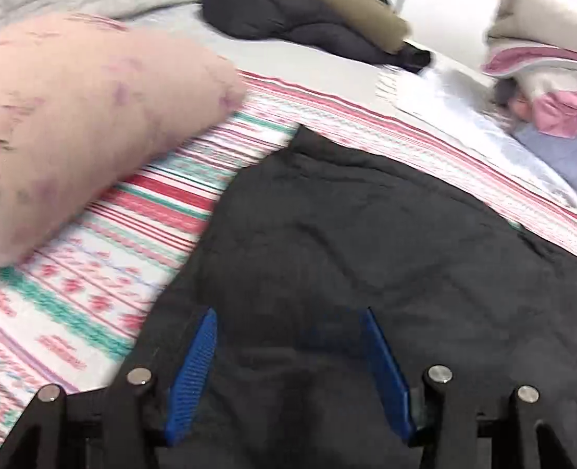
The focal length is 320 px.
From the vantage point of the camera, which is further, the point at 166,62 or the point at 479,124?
the point at 479,124

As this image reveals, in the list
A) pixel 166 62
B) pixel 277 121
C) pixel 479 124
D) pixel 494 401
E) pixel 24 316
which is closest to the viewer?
pixel 494 401

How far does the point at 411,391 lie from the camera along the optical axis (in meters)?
0.07

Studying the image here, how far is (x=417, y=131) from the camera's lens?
457 mm

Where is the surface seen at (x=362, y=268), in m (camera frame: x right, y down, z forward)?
(0.051, 0.024, 0.218)

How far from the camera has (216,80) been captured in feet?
0.98

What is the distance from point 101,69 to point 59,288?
16.4 cm

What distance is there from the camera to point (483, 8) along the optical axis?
1.28m

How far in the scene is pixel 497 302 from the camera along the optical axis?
220mm

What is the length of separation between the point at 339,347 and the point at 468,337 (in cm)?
10.3

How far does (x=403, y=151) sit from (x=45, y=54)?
41.4 centimetres

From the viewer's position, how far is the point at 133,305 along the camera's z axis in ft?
0.66

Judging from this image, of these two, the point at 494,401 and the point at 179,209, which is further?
the point at 179,209

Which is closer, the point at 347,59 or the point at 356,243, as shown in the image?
the point at 356,243

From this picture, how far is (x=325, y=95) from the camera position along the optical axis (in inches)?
18.46

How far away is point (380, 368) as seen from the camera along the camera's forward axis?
0.09 meters

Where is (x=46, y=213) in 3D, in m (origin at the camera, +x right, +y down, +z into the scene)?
(-0.163, -0.014, 0.170)

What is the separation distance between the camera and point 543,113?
44.3 centimetres

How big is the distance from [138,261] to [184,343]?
6.27 inches

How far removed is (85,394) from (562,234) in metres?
0.59

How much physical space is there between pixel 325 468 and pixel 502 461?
0.343 ft

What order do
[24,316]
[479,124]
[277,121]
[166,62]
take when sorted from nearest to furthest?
[24,316], [166,62], [277,121], [479,124]

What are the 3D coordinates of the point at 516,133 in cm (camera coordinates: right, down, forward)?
(47.5, -21.1, 52.1)
